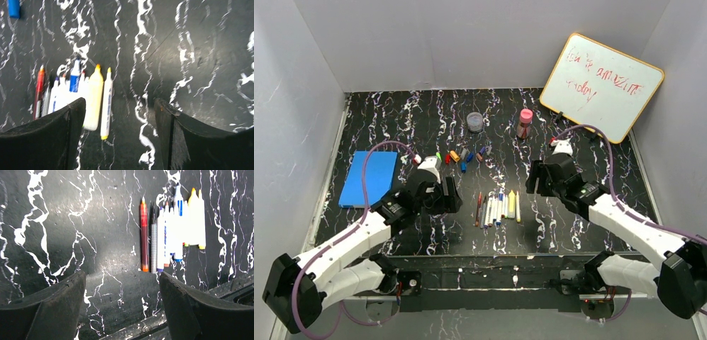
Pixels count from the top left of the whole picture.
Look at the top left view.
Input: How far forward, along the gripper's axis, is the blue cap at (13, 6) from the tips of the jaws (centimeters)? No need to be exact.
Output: 20 cm
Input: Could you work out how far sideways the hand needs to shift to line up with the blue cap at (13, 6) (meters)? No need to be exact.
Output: left: 0.19 m
